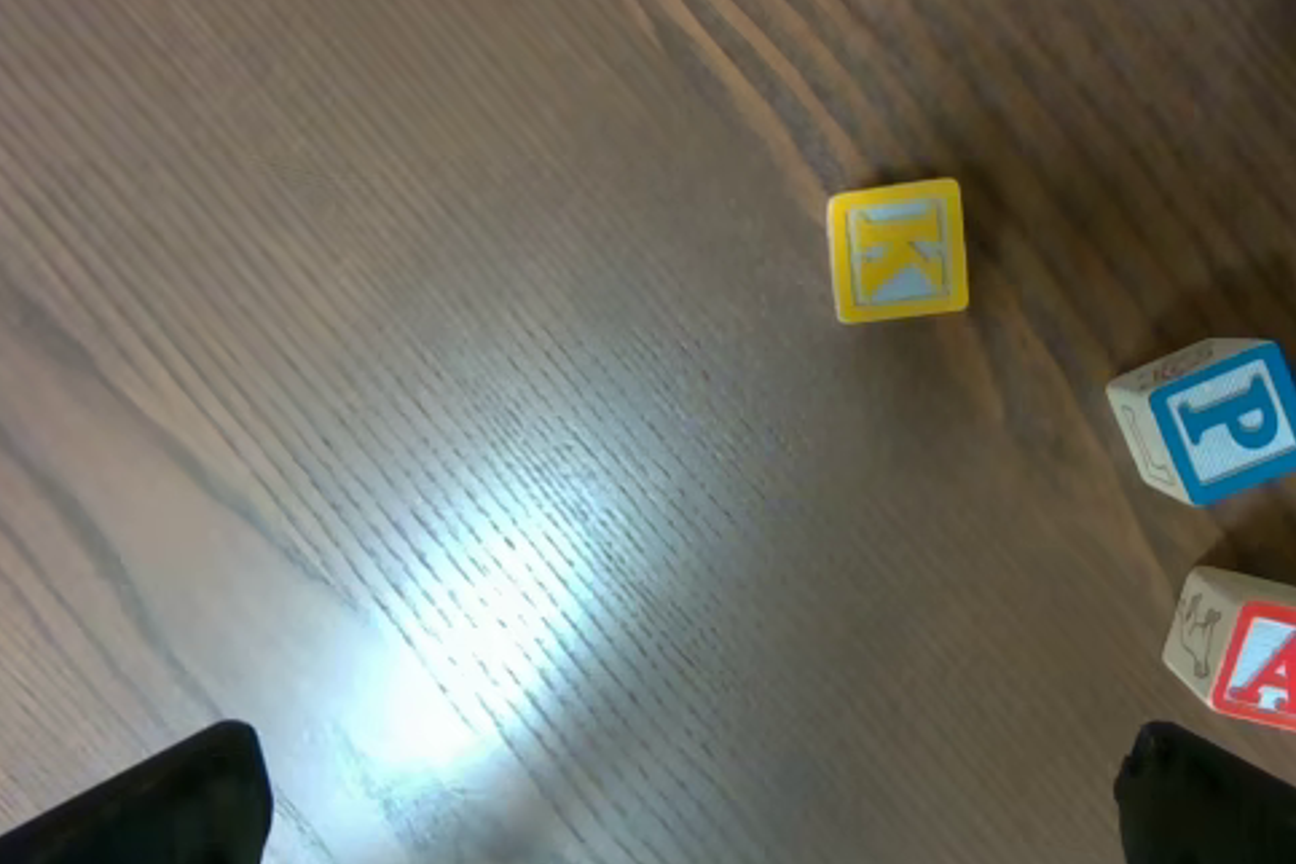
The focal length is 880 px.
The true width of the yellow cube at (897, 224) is 30mm.
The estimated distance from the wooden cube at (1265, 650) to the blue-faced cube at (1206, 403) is 61mm.
